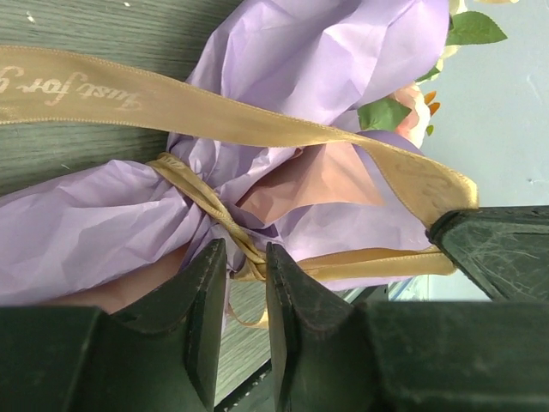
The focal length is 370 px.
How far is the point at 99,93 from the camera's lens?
12.3 cm

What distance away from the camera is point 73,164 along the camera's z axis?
0.485 ft

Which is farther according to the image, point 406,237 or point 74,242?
point 406,237

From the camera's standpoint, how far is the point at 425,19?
0.580 ft

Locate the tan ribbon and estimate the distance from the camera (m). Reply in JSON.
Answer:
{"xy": [145, 90], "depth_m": 0.120}

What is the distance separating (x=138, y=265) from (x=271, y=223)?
0.169 ft

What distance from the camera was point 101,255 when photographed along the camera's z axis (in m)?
0.121

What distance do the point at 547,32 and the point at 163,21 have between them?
500 millimetres

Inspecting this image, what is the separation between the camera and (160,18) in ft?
0.585

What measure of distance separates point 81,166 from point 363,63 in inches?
5.13

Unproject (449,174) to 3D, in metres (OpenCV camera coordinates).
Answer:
(0.058, -0.010, 0.125)

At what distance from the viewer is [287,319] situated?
0.077 meters

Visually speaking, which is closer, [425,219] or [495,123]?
[425,219]

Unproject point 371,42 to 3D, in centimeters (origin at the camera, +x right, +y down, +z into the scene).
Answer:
(4.2, -7.2, 16.6)

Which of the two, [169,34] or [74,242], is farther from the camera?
[169,34]

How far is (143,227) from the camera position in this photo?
5.11 inches

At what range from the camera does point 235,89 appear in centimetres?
15.7

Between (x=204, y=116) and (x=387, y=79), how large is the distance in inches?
4.21
